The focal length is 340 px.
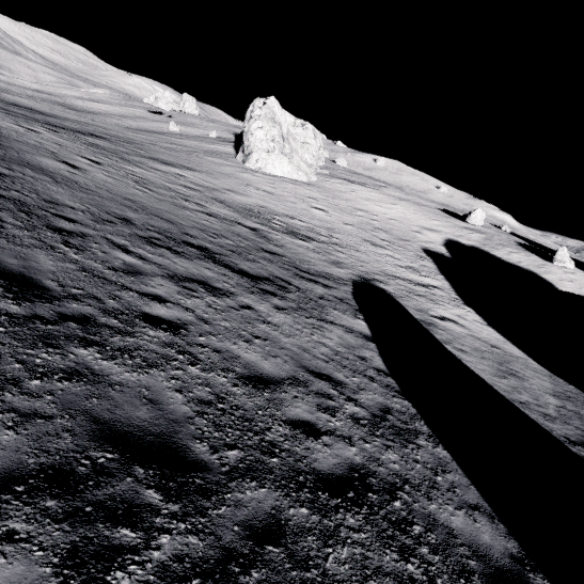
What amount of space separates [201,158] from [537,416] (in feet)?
107

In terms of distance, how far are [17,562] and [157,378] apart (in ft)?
8.53

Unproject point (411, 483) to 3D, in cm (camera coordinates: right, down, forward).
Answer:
(178, 285, 508)

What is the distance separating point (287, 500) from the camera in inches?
151

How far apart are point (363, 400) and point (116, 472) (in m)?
4.88

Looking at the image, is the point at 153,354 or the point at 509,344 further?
the point at 509,344

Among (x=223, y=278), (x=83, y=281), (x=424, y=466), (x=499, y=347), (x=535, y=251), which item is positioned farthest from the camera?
(x=535, y=251)

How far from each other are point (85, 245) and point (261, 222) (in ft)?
39.9

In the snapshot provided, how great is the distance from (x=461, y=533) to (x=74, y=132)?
98.4 ft

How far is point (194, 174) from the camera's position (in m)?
24.5

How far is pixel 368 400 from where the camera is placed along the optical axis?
7032mm

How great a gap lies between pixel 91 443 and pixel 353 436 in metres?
3.89

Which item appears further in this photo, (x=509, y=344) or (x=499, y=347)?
(x=509, y=344)

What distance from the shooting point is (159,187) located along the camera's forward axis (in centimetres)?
1758

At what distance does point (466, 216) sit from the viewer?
37.6 meters

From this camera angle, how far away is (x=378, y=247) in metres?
24.8

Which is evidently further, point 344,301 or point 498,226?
point 498,226

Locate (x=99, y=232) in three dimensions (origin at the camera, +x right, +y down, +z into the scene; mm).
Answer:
(-5166, -1603, 9094)

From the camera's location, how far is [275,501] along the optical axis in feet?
12.3

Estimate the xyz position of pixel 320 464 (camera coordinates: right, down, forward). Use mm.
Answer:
(393, 2380, 4668)

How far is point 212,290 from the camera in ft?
28.9

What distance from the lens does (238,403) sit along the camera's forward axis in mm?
5135

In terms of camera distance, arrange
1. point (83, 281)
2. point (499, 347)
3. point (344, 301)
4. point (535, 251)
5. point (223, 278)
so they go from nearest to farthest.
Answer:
point (83, 281) → point (223, 278) → point (344, 301) → point (499, 347) → point (535, 251)
